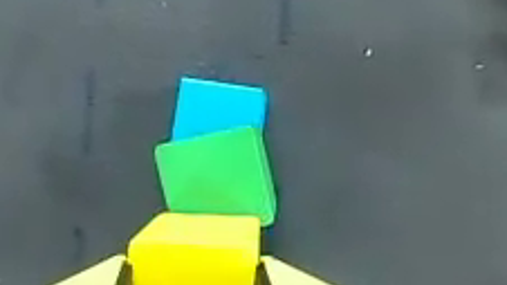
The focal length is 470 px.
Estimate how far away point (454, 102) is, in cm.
17.6
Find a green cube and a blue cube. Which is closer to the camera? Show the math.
Green cube: pixel (211, 173), depth ≈ 13.6 cm
Blue cube: pixel (207, 106), depth ≈ 16.9 cm
Compare the depths: 13.6 < 16.9
Closer to the camera: green cube
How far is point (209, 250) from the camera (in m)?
0.103
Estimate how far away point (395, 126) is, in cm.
18.0
